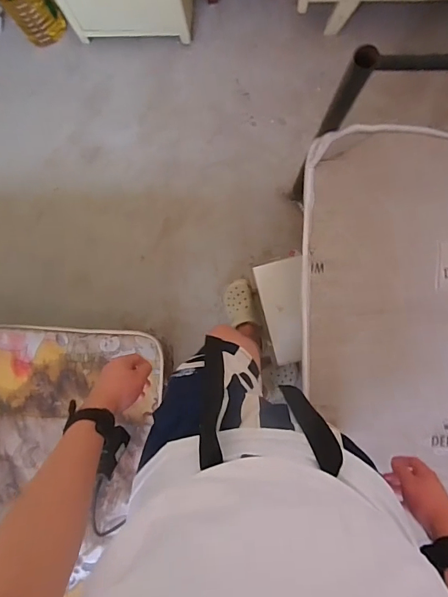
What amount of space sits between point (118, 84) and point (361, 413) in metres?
1.292

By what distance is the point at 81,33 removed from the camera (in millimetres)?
1308

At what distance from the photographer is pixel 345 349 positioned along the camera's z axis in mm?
842

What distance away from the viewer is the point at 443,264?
83.2cm

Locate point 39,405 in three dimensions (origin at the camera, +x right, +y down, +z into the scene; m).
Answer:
(-0.380, 0.220, 0.826)

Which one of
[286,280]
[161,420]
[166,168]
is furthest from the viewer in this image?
[166,168]

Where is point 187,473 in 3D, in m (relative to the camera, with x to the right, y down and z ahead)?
(-0.038, 0.178, 0.420)

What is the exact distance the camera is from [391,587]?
0.872 feet

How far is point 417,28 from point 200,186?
82.6cm

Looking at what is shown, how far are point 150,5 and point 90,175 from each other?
21.78 inches

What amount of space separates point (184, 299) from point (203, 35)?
912 mm

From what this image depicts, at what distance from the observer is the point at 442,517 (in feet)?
1.883

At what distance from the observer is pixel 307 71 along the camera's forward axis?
1.337 m

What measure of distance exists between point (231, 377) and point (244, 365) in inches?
4.35

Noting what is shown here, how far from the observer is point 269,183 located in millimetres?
1323

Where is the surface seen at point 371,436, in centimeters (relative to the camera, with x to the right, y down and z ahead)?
(29.0, 27.2, 82.2)

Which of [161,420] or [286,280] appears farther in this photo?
[286,280]

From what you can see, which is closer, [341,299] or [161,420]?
[161,420]

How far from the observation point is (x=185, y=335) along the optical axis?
131.3 cm

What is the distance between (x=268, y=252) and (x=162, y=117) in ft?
1.859

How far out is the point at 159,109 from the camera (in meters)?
1.303

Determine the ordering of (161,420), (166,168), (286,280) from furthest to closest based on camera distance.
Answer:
(166,168) → (286,280) → (161,420)

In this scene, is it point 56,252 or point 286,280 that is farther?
point 56,252
